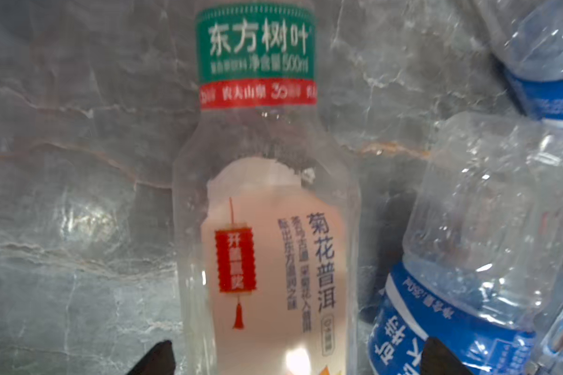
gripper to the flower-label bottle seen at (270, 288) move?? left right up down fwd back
Left by 0.8 centimetres, then up by 2.2 centimetres, then forward by 0.3 centimetres
